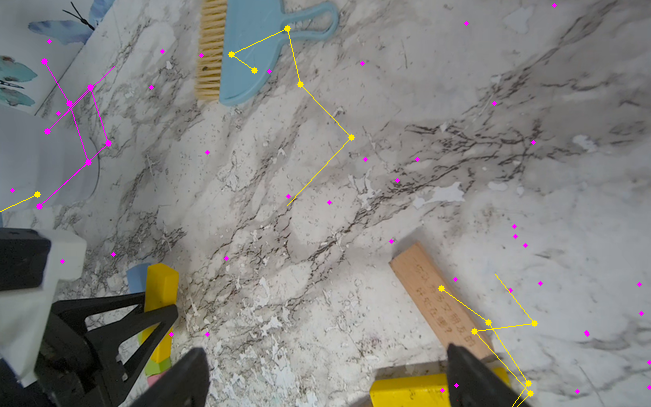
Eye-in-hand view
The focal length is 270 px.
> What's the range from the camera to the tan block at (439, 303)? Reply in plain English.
The range from the camera to the tan block at (439, 303) is 17.5 centimetres.
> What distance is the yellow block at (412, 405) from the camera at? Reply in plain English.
The depth of the yellow block at (412, 405) is 18.0 centimetres.
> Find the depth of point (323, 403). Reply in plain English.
Point (323, 403) lies at roughly 22.3 centimetres from the camera.
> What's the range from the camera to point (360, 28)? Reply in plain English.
The distance from the camera to point (360, 28) comes out to 21.6 centimetres.
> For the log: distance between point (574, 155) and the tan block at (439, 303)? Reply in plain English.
The tan block at (439, 303) lies at a distance from point (574, 155) of about 11.2 centimetres.
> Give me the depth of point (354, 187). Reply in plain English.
The distance from the camera to point (354, 187) is 21.5 centimetres.
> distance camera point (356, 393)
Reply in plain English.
The range from the camera to point (356, 393) is 21.1 centimetres.
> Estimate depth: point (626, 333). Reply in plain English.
Point (626, 333) appears at a camera distance of 14.6 centimetres.
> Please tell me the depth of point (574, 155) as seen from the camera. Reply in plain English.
The camera sees point (574, 155) at a depth of 15.8 centimetres.
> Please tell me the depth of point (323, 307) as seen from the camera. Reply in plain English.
In this image, the depth of point (323, 307) is roughly 22.5 centimetres.
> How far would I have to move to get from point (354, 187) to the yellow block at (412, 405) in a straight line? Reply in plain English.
A string stretched from point (354, 187) to the yellow block at (412, 405) would measure 15.1 centimetres.
